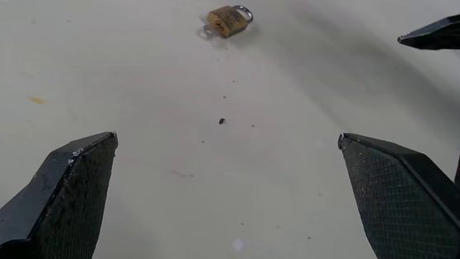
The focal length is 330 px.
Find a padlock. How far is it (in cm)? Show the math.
Pixel: (226, 21)
Endpoints: (221, 6), (233, 35)
Apparent span = √((233 − 221)² + (35 − 6)²) = 31 px
Actual span ≈ 2.2 cm
Depth = focal length × actual span / apparent span = 330 × 2.2 / 31 = 23.4 cm
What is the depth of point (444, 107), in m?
0.270
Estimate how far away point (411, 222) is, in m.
0.067
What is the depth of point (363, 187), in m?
0.090
